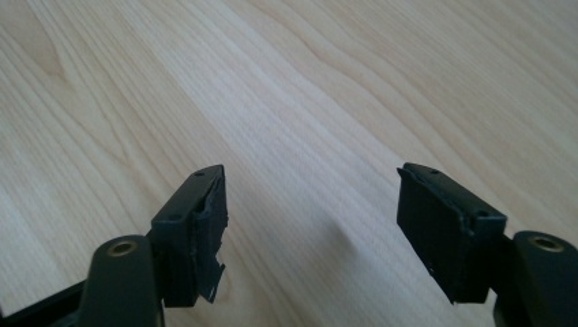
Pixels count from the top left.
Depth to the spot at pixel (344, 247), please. 12.3 centimeters, roughly.
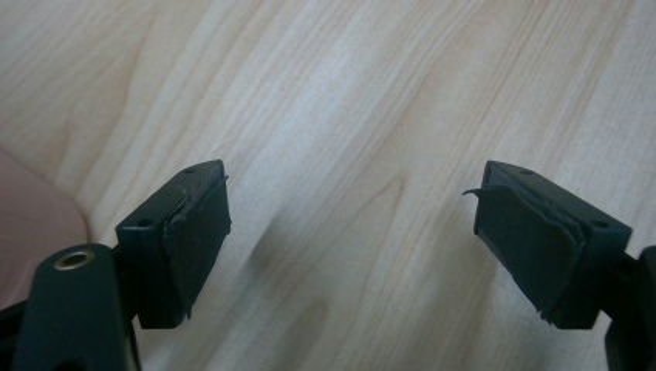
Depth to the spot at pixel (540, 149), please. 11.4 centimeters, roughly.
